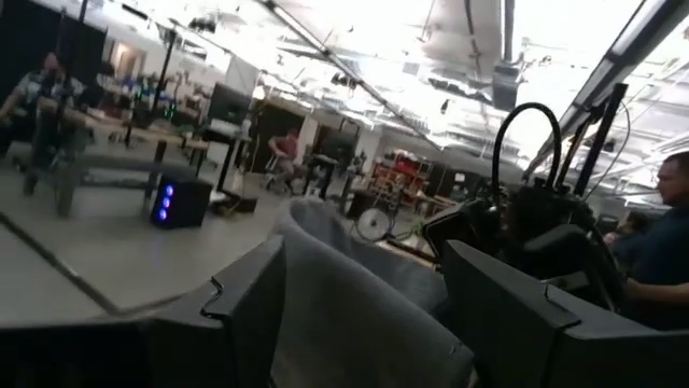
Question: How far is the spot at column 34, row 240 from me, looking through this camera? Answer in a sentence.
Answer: The picture puts the spot at column 34, row 240 at a depth of 8.6ft.

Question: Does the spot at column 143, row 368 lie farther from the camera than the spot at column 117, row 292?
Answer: no

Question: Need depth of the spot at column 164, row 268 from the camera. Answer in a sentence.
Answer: The spot at column 164, row 268 lies at roughly 9.3ft from the camera.

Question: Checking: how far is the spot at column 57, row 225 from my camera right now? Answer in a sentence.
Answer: The distance from the camera to the spot at column 57, row 225 is 9.8ft.

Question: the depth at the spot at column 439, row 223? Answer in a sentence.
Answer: The picture puts the spot at column 439, row 223 at a depth of 1.1ft.

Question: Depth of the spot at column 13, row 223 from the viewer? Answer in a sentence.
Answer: The range from the camera to the spot at column 13, row 223 is 9.1ft.

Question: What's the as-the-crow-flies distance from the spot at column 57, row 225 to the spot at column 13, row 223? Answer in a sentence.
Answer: The real-world distance between the spot at column 57, row 225 and the spot at column 13, row 223 is approximately 0.9ft.

